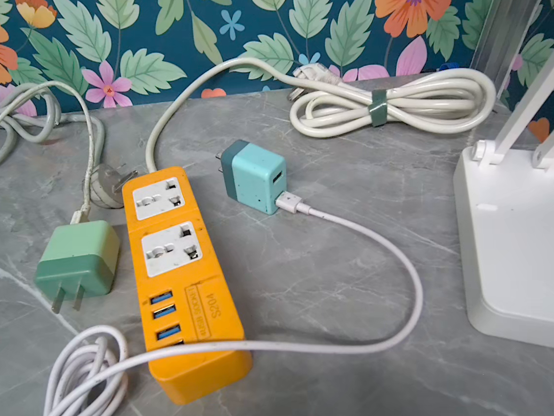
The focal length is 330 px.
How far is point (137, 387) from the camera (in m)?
0.187
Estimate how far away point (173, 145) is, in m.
0.348
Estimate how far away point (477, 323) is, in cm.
18.7
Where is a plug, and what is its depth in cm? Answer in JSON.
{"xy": [76, 268], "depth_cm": 21.4}
